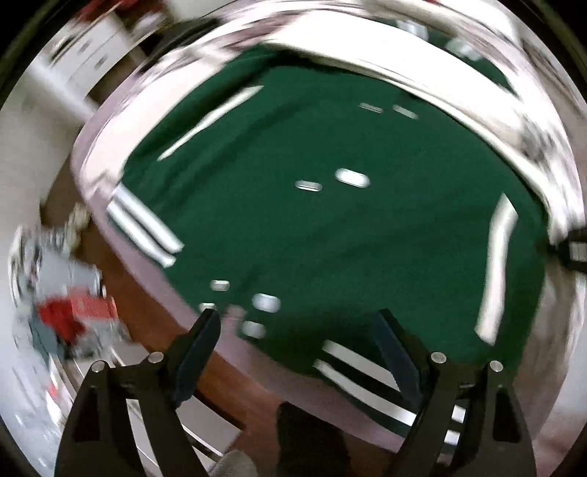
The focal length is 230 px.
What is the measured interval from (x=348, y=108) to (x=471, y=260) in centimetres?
21.1

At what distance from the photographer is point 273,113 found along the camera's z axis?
8.98 inches

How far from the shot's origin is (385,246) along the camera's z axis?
0.179 meters

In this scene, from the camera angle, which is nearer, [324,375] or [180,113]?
[324,375]

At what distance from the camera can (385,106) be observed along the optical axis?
217 mm

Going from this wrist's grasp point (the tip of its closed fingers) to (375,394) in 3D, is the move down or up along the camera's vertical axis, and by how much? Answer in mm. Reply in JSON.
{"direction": "down", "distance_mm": 81}

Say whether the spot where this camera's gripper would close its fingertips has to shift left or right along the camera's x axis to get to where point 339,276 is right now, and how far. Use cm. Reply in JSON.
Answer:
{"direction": "right", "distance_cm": 3.6}

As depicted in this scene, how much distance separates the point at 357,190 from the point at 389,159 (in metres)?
0.052

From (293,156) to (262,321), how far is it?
0.158 meters

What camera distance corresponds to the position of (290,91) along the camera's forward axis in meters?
0.236

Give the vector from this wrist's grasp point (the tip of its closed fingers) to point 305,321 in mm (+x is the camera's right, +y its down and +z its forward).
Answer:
(9, 24, 47)

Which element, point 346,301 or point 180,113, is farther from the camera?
point 180,113

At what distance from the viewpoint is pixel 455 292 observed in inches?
6.29

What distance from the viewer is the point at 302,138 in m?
0.216

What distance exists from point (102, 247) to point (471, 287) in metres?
1.378

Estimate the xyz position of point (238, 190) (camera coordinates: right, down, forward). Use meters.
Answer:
(-0.056, -0.058, 0.214)

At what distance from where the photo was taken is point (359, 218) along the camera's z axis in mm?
189

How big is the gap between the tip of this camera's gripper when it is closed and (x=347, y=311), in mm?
61

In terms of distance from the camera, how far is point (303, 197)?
203mm

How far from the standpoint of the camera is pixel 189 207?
8.54 inches

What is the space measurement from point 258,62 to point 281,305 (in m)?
0.339

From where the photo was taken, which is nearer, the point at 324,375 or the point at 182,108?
the point at 324,375

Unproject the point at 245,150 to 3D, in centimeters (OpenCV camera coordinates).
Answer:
(-5.2, -10.5, 22.2)

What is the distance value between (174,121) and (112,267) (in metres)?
0.985

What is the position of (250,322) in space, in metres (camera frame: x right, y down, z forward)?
(-0.039, 0.064, 0.188)
